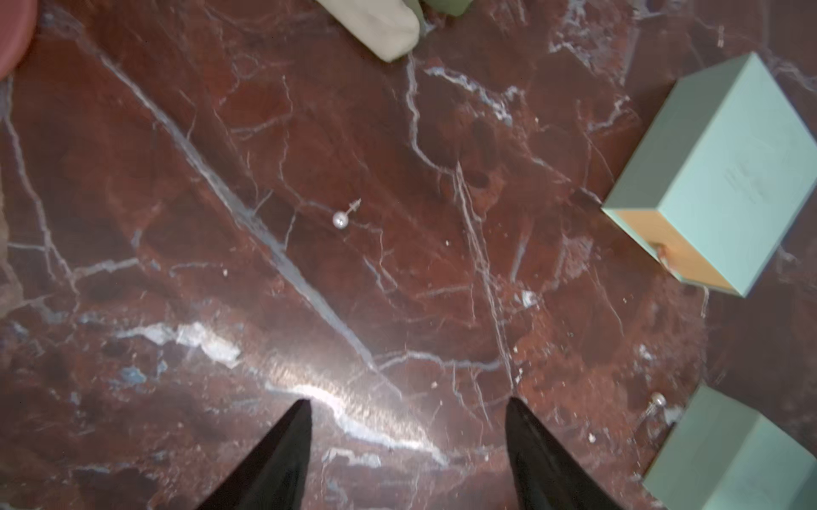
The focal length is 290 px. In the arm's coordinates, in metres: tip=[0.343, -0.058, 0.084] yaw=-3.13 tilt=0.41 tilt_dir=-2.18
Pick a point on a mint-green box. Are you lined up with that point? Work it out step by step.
Mint-green box: pixel (730, 463)
Going straight down, the gripper lands at: (375, 329)
Error right in the image ≈ 0.240 m
Error up in the image ≈ -0.100 m
Image right, in the arm's axes = (cos(yaw), sin(yaw)) = (cos(-3.13), sin(-3.13)) = (-1.000, -0.012)
Image up, in the arm's axes = (-sin(yaw), cos(yaw)) = (0.012, -1.000)
Move = error right * image right + error up * image up = 0.240 * (-1.000, -0.012) + (-0.100) * (0.012, -1.000) = (-0.241, 0.097) m
Target = tip + move = (0.343, -0.058) + (-0.241, 0.097) = (0.102, 0.039) m
Distance to move = sqrt((-0.241)^2 + 0.097^2) = 0.260 m
Lined up (within 0.02 m)? 0.260 >= 0.02, so no
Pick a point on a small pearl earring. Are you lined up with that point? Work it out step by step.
Small pearl earring: pixel (341, 216)
Going straight down, the gripper lands at: (375, 329)
Error right in the image ≈ -0.017 m
Error up in the image ≈ 0.060 m
Image right, in the arm's axes = (cos(yaw), sin(yaw)) = (cos(-3.13), sin(-3.13)) = (-1.000, -0.012)
Image up, in the arm's axes = (-sin(yaw), cos(yaw)) = (0.012, -1.000)
Move = error right * image right + error up * image up = -0.017 * (-1.000, -0.012) + 0.060 * (0.012, -1.000) = (0.018, -0.060) m
Target = tip + move = (0.343, -0.058) + (0.018, -0.060) = (0.361, -0.118) m
Distance to move = sqrt(0.018^2 + (-0.060)^2) = 0.063 m
Lined up (within 0.02 m)? 0.063 >= 0.02, so no
